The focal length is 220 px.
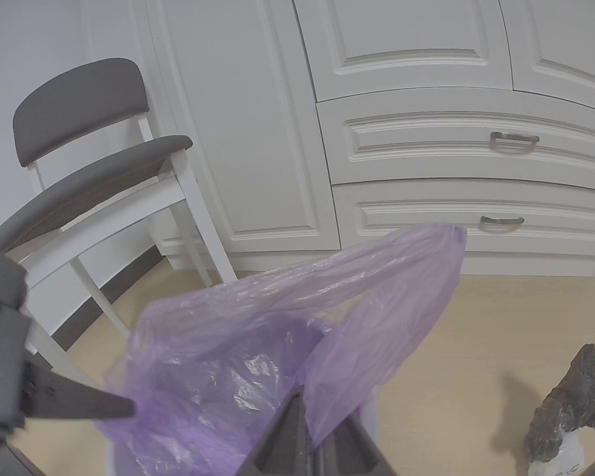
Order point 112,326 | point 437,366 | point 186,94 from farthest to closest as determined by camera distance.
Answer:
point 112,326, point 186,94, point 437,366

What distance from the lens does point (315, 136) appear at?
1.550 ft

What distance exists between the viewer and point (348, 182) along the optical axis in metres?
0.493

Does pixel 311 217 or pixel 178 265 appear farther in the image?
pixel 178 265

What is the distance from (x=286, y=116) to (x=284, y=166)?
0.114 meters

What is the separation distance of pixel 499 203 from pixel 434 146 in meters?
0.197

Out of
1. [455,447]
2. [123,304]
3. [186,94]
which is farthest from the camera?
[123,304]

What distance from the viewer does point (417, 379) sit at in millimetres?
302

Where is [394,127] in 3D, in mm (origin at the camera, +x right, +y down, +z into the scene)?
(188, -224, 403)

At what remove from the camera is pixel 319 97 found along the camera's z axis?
429mm

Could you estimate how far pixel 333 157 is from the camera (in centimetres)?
47.9

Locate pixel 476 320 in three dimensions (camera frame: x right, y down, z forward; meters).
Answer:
(0.386, 0.164, 0.367)

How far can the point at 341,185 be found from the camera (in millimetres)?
507

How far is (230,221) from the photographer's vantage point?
67.7 centimetres

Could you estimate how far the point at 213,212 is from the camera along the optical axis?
0.681 meters

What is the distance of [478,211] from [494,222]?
1.83 inches

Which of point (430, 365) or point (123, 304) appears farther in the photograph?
point (123, 304)

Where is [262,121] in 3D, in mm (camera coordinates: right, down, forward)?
(-82, -272, 493)

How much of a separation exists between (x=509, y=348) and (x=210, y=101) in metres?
0.863

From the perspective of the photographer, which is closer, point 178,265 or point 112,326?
point 112,326

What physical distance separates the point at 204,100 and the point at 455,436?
0.853 meters

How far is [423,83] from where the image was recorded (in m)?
0.344

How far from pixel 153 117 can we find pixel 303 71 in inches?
18.58
